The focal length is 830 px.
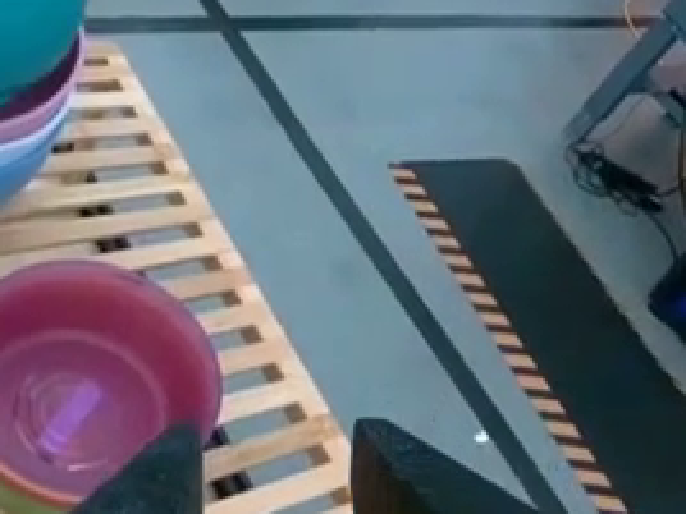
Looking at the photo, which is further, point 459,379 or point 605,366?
point 605,366

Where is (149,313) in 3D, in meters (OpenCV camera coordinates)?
(-0.093, 0.027, 0.385)

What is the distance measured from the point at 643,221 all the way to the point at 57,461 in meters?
2.614

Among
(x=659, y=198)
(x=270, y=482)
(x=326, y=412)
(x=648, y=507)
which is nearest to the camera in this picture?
(x=270, y=482)

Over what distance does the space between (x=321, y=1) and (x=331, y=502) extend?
2.591m

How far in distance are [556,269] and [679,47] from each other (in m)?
0.933

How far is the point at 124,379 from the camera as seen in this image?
389 mm

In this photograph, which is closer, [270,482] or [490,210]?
[270,482]

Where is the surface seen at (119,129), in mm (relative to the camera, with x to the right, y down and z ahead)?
(-151, -86, 543)

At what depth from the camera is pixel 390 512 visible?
0.294 ft

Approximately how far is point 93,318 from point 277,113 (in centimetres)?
200.4

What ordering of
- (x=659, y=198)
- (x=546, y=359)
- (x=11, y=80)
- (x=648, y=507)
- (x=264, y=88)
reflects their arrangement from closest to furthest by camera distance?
1. (x=11, y=80)
2. (x=648, y=507)
3. (x=546, y=359)
4. (x=264, y=88)
5. (x=659, y=198)

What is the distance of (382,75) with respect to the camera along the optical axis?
2687 millimetres

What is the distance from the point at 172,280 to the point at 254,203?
1587mm

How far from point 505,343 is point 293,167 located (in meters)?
0.699

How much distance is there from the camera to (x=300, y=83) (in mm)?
2482

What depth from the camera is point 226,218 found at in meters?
1.983

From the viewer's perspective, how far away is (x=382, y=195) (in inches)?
90.18

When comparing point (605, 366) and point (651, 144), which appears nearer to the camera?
point (605, 366)

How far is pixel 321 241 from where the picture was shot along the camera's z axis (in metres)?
2.068

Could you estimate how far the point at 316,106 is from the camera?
2444 millimetres

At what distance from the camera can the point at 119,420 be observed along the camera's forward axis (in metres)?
0.377

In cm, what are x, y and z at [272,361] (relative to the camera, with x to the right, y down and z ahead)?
(-4.2, 6.0, 47.4)
